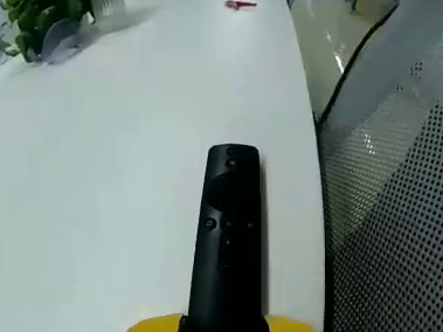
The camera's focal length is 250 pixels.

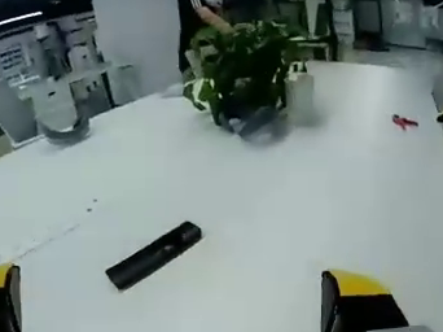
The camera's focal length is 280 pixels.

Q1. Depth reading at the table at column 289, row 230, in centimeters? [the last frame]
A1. Somewhere near 39.4 centimeters.

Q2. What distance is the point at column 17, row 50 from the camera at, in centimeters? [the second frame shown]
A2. It's about 356.9 centimeters away.

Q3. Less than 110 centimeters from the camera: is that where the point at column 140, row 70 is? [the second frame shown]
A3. No

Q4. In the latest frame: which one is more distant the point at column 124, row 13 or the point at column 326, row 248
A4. The point at column 124, row 13, I'd say.

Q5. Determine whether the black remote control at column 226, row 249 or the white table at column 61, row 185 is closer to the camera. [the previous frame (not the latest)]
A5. The black remote control is in front.

